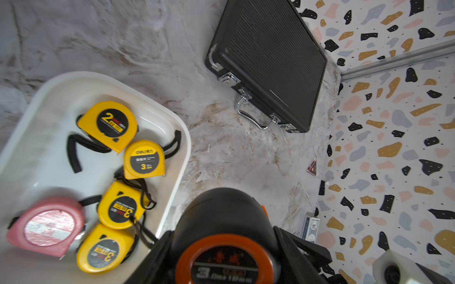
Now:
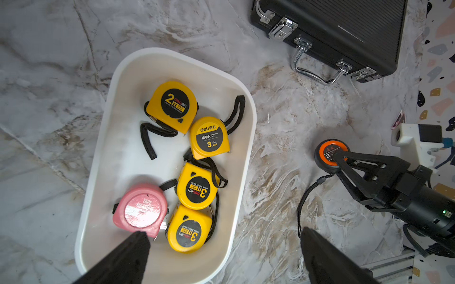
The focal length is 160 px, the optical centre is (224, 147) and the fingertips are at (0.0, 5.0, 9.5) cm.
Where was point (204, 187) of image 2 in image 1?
[130, 207]
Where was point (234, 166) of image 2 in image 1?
[165, 190]
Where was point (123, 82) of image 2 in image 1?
[52, 96]
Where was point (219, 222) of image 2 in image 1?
[140, 242]
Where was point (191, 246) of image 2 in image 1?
[104, 266]
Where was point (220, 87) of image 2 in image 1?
[162, 116]
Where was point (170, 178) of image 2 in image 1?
[95, 193]
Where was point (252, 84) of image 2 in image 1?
[198, 116]
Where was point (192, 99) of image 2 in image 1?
[133, 122]
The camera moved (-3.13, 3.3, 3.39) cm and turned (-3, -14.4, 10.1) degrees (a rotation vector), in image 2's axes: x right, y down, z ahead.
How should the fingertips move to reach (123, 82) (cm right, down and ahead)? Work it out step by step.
Same point in image 1: (52, 96)
Lens distortion: small
Without the rotation = (52, 96) rotated by (3, 14.4, -10.1) degrees = (115, 120)
Disparity in y = 120 − 82 = 38 px
Pixels from centre = 120 − 147 = -27 px
Depth = (focal length × move down − pixels from centre × move ahead) / disparity = (160 × 3.3 − (-27) × 3.39) / 38 = (528 − (-91.53)) / 38 = 619.53 / 38 = 16.3 cm
Right of the camera ≈ -10.4 cm
Down from the camera ≈ -6.3 cm
Offset = (right, down, depth) − fingertips = (-10.4, -6.3, 16.3) − (0.0, 5.0, 9.5) = (-10.4, -11.3, 6.8) cm
Between the fingers? no
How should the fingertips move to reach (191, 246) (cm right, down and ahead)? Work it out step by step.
Same point in image 1: (104, 266)
Lens distortion: small, but non-square pixels can throw off triangulation
Depth by eye ≈ 22.4 cm
Right of the camera ≈ -4.6 cm
Down from the camera ≈ 12.9 cm
Offset = (right, down, depth) − fingertips = (-4.6, 12.9, 22.4) − (0.0, 5.0, 9.5) = (-4.6, 7.9, 12.9) cm
Between the fingers? no
